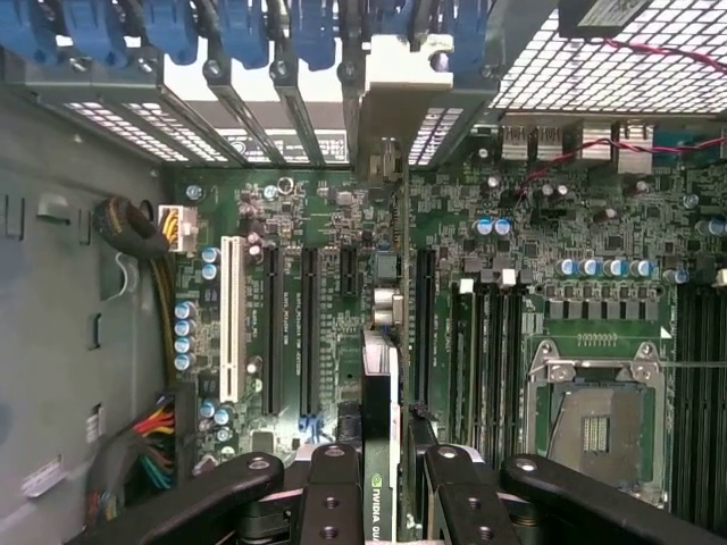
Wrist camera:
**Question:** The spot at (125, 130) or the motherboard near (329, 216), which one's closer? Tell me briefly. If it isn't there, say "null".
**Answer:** The spot at (125, 130) is nearer.

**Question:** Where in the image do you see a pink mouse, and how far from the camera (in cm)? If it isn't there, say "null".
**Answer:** null

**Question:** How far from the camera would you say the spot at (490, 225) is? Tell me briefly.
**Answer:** Maybe 23.3 cm.

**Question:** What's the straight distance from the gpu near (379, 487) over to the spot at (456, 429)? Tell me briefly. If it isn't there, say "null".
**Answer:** Roughly 12.7 cm in a straight line.

